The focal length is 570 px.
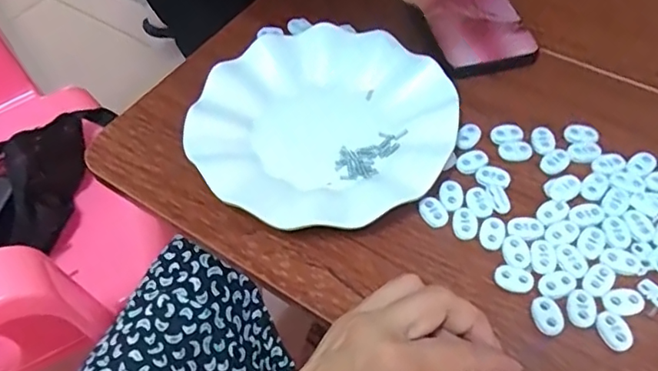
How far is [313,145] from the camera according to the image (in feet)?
1.367

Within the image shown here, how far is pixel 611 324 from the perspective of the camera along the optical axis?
1.060 feet

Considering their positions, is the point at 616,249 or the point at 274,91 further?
the point at 274,91

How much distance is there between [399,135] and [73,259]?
0.443 meters

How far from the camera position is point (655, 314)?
32.8 cm

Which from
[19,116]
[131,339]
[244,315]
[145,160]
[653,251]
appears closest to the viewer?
[653,251]

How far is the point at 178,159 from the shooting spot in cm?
41.1

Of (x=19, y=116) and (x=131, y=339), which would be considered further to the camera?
(x=19, y=116)

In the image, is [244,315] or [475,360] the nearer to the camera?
[475,360]

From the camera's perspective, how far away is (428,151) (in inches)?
15.43

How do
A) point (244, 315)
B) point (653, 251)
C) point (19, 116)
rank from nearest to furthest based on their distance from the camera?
point (653, 251)
point (244, 315)
point (19, 116)

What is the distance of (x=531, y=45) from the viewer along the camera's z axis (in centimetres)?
46.0

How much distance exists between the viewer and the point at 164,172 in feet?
1.345

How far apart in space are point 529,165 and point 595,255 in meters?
0.079

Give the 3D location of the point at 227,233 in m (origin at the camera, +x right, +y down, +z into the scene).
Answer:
(-0.069, 0.033, 0.386)

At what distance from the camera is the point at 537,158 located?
0.398 meters

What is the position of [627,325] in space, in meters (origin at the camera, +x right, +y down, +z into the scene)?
(0.169, 0.079, 0.321)

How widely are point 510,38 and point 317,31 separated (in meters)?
0.160

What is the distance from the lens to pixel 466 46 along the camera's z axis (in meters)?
0.460

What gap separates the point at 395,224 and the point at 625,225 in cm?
14.5

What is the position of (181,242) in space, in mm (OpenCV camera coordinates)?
(-134, 51, 512)

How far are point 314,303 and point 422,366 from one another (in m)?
0.093

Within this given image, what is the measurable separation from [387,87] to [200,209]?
0.169m
